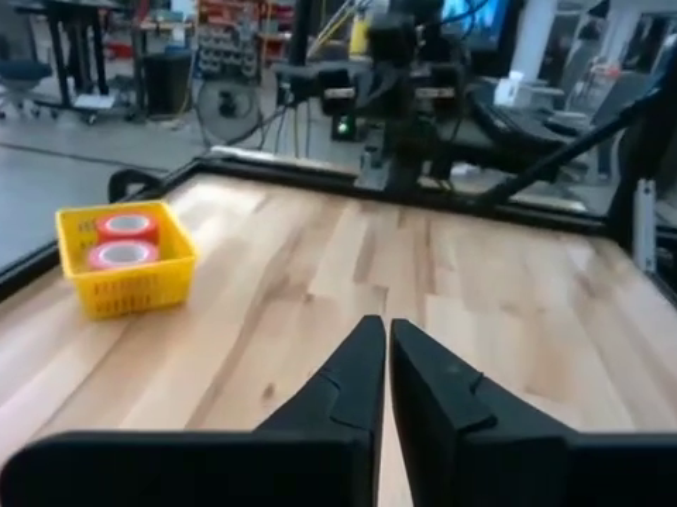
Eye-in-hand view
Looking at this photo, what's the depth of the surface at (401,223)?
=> The depth is 0.684 m.
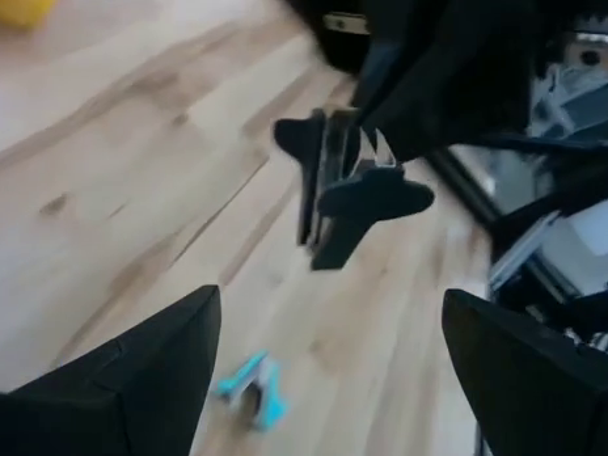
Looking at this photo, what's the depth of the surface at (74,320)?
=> The depth is 0.253 m.
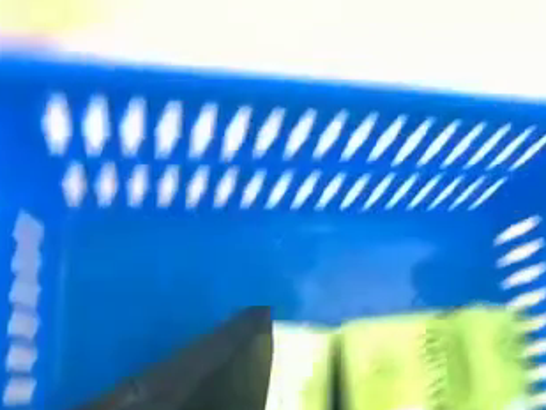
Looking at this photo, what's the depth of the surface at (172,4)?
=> The depth is 0.184 m.
